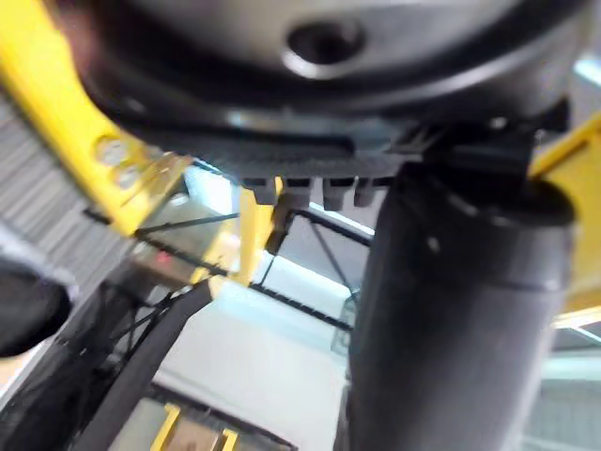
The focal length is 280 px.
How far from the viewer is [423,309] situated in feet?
0.18

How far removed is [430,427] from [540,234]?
0.05 m

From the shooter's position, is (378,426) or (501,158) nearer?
(501,158)

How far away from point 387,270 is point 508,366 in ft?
0.09

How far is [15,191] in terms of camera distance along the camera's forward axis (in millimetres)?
797

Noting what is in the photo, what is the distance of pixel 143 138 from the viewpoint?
5.7 cm

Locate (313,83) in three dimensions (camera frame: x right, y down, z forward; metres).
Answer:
(0.000, -0.026, 0.046)

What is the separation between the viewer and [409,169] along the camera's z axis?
0.182ft

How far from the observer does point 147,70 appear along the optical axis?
0.158 feet

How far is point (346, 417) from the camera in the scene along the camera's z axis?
85mm

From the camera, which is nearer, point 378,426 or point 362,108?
point 362,108

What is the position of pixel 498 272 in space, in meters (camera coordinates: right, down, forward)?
(0.031, 0.005, 0.047)

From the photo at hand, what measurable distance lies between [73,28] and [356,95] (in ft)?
0.16

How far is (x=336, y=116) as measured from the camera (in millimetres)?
48

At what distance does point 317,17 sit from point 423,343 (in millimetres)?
61

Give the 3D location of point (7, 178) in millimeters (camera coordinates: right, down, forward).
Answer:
(-859, -174, 771)

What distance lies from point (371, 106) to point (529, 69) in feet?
0.08

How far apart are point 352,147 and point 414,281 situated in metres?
0.03

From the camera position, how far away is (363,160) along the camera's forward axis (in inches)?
2.48

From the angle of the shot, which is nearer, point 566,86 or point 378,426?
point 566,86

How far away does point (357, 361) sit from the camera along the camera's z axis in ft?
0.24
